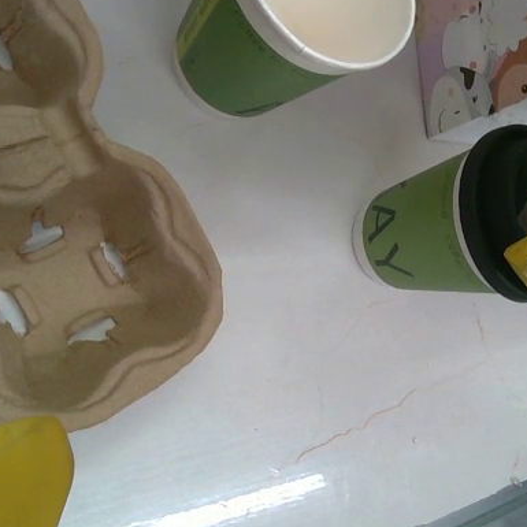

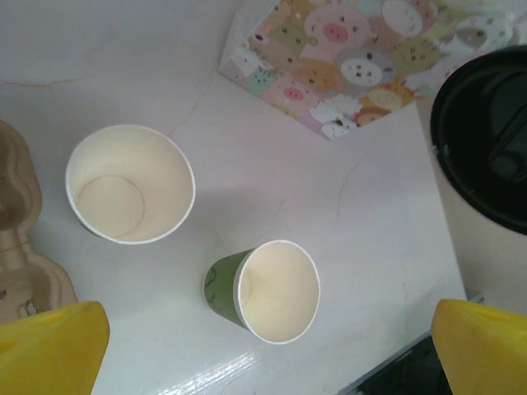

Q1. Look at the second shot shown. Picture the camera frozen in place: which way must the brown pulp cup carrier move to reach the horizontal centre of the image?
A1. Right

